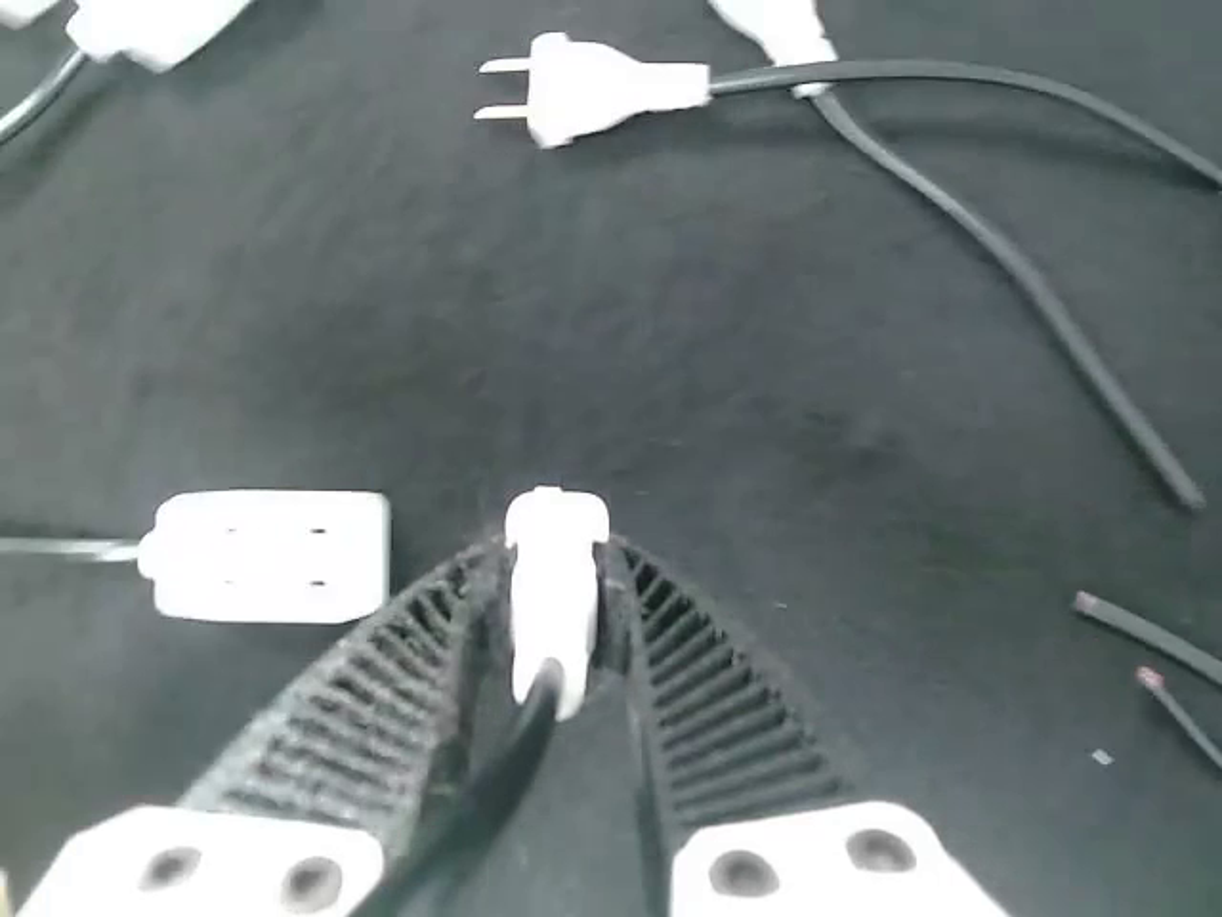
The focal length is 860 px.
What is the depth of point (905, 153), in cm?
20.9
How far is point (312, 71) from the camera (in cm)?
21.7
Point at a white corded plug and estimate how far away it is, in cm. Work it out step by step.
Position in the image: (556, 608)
Edges: (510, 603), (598, 603)
Size in pixels = 598 - 510 = 88 px
True size ≈ 1.2 cm
Distance from the camera = focal length · true size / size in pixels = 860 · 1.2 / 88 = 11.7 cm
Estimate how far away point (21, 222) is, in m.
0.220
